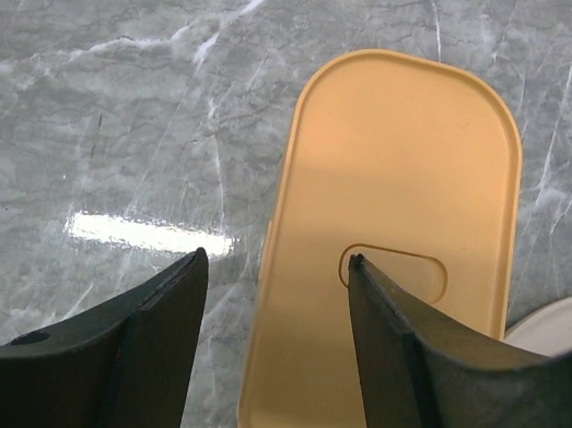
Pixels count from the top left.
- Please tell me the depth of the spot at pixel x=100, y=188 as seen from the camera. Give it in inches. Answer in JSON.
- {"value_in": 8.5}
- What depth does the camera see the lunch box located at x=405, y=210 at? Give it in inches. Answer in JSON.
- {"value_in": 7.0}
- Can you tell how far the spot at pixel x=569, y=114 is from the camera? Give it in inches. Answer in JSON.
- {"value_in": 9.8}
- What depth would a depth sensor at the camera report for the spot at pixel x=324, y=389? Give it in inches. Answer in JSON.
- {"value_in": 6.5}
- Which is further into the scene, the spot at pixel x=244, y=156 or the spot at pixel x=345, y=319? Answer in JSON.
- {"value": "spot at pixel x=244, y=156"}
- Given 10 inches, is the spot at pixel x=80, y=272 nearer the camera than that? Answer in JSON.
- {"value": true}
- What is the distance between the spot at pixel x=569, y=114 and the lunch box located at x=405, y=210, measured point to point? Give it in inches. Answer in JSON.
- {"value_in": 5.9}
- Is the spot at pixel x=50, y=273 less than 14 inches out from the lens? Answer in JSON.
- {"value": true}
